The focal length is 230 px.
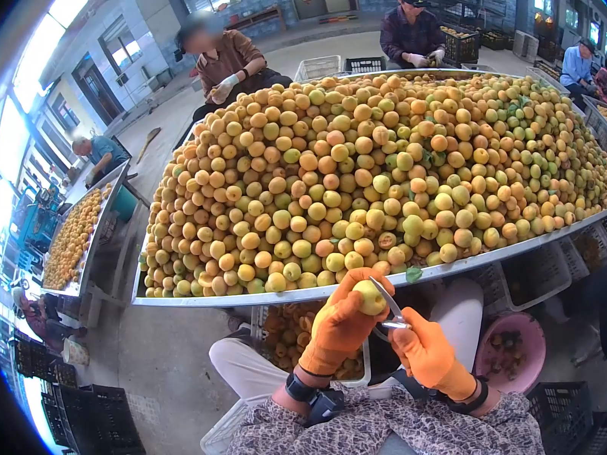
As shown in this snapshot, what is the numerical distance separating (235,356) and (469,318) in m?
0.557

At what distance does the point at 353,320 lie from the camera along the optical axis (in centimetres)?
28.1

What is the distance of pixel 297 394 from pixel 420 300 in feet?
1.926

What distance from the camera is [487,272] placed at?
1.994 feet

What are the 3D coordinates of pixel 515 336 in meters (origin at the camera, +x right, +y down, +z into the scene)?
(0.792, 0.426, 0.528)

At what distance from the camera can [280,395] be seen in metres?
0.294

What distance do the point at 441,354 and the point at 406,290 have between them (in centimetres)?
58.1

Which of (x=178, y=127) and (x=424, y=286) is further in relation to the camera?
(x=178, y=127)

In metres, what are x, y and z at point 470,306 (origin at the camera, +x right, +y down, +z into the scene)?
(0.386, 0.188, 0.417)

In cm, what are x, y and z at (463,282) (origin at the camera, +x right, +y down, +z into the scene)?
(40.2, 14.2, 47.7)

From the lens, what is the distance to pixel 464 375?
7.64 inches

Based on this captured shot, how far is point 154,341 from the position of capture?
959mm

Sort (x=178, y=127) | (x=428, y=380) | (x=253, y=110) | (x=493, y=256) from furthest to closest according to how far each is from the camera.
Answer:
(x=178, y=127), (x=253, y=110), (x=493, y=256), (x=428, y=380)

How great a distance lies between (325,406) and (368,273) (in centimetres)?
20.0

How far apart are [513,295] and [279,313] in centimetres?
94.0

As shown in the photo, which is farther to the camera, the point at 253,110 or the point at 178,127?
the point at 178,127

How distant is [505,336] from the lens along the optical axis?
1.838ft

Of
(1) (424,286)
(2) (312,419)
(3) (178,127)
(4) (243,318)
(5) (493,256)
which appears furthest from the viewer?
(3) (178,127)

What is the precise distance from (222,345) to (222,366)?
0.056 metres

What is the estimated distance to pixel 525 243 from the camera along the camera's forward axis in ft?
1.191

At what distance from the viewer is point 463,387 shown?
0.184 m

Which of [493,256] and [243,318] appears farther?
[243,318]

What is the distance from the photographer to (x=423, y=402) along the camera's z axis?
0.859 feet
